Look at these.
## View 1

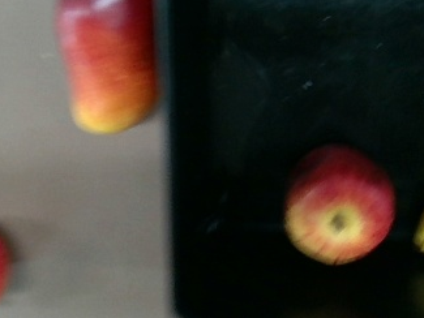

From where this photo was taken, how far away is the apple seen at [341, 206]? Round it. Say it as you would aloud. thirty centimetres
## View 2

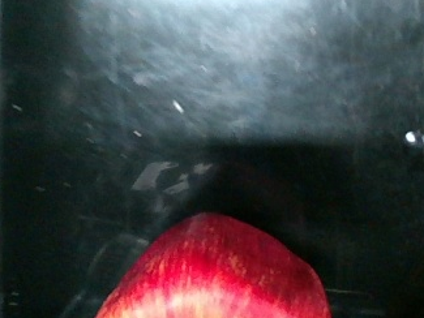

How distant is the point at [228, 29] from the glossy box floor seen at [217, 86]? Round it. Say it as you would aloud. two centimetres
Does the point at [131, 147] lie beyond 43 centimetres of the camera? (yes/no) no
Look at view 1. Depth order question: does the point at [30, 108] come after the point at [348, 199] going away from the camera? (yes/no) yes
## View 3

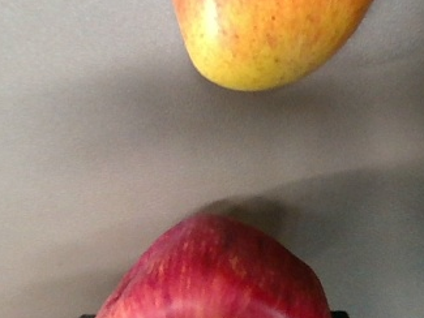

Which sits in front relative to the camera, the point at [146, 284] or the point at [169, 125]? the point at [146, 284]
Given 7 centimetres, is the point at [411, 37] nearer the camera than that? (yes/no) no
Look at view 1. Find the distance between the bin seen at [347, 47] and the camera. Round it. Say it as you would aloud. thirty-two centimetres
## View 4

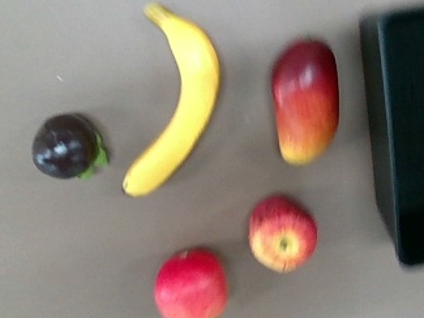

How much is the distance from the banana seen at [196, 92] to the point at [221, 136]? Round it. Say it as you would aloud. seven centimetres
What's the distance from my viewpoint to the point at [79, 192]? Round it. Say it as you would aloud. fifty-five centimetres
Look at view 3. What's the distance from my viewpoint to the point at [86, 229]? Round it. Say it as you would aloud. nineteen centimetres
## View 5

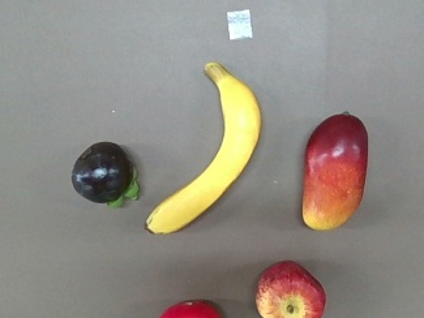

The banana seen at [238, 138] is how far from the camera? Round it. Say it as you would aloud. fifty-one centimetres
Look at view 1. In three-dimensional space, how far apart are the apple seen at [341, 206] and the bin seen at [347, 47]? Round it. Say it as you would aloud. ten centimetres
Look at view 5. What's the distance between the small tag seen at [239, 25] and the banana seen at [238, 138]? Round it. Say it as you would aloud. twelve centimetres
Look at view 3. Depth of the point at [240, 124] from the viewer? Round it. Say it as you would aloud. seventeen centimetres
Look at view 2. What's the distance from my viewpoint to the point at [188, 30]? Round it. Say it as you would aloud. seventeen centimetres
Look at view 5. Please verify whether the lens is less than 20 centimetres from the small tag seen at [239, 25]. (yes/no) no
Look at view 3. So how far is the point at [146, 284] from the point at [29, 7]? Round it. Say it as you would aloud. ten centimetres
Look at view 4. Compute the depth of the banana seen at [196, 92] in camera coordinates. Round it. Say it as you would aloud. forty-eight centimetres
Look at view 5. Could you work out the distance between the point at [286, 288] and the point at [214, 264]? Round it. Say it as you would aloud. ten centimetres
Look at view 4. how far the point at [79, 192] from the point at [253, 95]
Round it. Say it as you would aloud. twenty-one centimetres
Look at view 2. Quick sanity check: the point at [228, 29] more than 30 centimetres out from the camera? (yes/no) no
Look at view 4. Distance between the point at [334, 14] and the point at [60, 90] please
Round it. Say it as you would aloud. twenty-eight centimetres
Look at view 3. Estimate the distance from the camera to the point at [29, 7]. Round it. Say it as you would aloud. sixteen centimetres
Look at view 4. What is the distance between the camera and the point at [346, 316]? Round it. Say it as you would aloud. sixty centimetres
